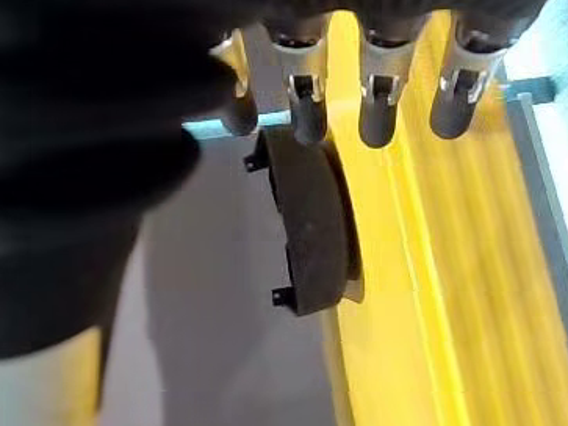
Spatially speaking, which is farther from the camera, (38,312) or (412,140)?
(412,140)

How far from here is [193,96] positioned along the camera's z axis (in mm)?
68

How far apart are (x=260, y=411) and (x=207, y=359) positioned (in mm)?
103

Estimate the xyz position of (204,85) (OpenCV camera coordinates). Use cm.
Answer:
(-1.1, -1.8, 6.9)

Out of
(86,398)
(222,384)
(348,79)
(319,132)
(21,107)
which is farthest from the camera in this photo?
(222,384)

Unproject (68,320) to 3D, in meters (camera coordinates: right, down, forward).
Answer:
(-0.033, 0.017, 0.080)

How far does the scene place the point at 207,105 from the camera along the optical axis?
0.071 meters

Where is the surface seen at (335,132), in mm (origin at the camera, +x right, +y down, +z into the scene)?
(34, -53, 320)

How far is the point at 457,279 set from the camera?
17.3 centimetres

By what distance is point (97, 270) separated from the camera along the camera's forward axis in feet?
0.255

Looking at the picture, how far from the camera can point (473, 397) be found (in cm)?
16.9

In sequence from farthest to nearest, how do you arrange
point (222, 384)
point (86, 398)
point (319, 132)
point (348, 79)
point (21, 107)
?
point (222, 384) → point (348, 79) → point (319, 132) → point (86, 398) → point (21, 107)

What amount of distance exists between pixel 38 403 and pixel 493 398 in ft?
0.471

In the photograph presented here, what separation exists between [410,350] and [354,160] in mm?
123

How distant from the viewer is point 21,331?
0.076 m

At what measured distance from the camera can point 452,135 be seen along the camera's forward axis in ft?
0.505

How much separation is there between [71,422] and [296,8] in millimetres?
88

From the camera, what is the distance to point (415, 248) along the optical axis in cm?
18.4

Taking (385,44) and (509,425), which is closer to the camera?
(385,44)

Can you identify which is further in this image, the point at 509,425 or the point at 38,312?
the point at 509,425

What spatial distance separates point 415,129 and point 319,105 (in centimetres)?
5.1

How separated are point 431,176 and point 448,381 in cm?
7.4

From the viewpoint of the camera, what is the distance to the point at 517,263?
0.574 ft
